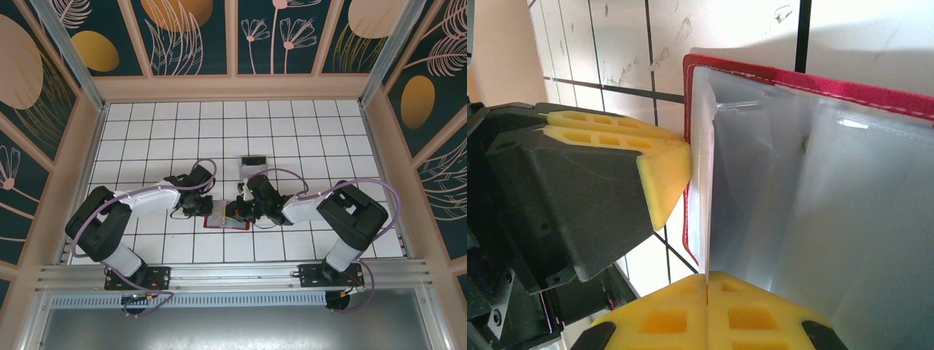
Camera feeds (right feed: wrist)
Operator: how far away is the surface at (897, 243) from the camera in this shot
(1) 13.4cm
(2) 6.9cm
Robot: (2)
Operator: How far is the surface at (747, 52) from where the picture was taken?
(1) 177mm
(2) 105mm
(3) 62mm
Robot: (2)
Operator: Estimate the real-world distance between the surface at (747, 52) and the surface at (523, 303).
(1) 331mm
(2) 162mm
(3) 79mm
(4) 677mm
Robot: (1)
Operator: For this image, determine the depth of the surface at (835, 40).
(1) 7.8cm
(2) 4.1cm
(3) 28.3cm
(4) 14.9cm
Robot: (1)
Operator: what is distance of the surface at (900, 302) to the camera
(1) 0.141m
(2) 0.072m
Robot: (2)
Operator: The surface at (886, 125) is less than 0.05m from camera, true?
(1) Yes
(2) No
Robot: (2)
